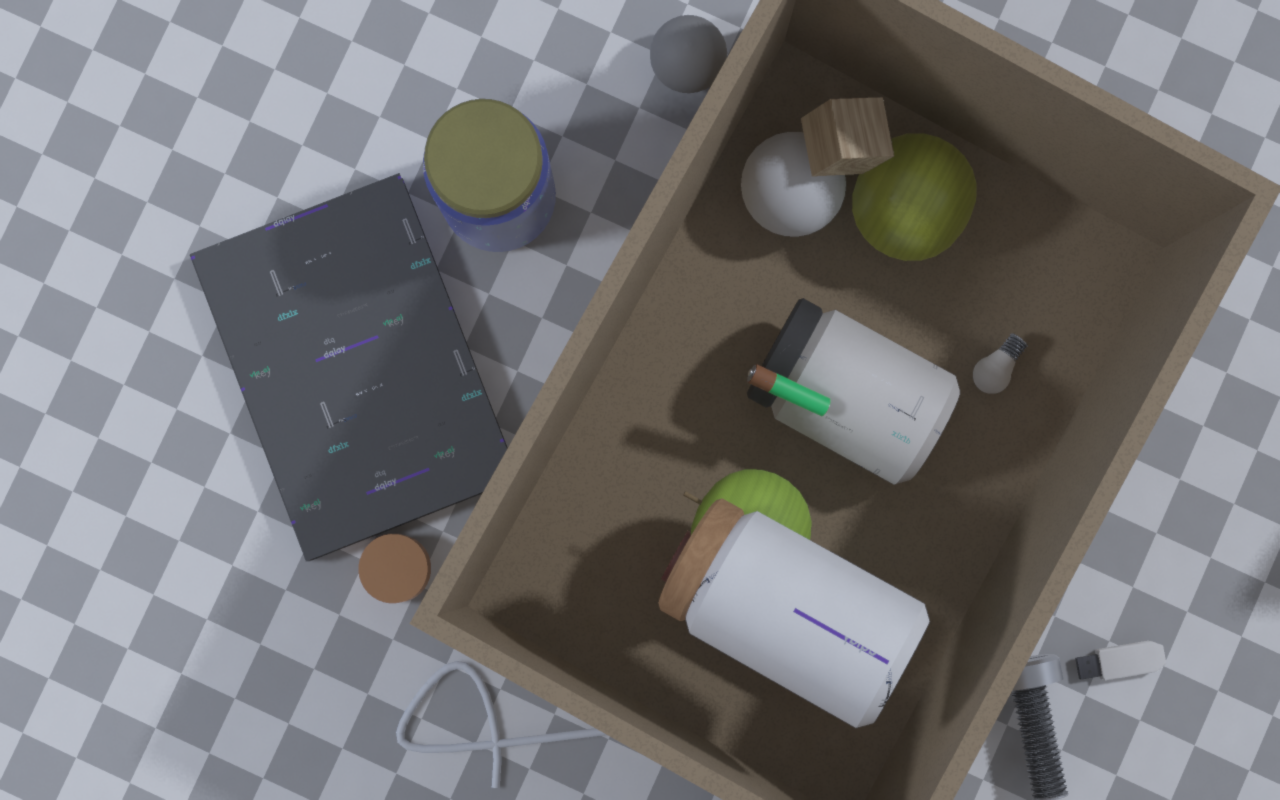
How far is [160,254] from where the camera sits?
1114mm

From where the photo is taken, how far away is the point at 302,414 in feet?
3.579

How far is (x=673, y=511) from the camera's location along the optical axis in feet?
3.608

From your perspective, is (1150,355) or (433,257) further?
(433,257)

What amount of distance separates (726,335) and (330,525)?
241 millimetres

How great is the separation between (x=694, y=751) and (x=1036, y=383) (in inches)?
11.64

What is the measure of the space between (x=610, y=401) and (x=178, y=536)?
250 mm

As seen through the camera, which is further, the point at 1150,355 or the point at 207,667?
the point at 207,667

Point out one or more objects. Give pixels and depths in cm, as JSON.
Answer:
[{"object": "ball", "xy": [789, 188], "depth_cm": 105.7}, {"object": "cylinder", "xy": [394, 568], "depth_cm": 108.0}]

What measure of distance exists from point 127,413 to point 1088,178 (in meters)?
0.540

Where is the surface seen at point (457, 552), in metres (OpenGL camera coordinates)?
(-0.085, -0.071, -0.932)

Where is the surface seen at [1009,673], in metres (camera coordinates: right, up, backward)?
(0.172, -0.127, -0.927)

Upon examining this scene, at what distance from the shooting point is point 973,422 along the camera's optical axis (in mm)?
1103

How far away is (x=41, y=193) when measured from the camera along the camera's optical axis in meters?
1.116

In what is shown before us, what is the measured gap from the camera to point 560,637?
1.094 metres

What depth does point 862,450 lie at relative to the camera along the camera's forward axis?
1050 millimetres

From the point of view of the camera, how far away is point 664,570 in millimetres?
1097
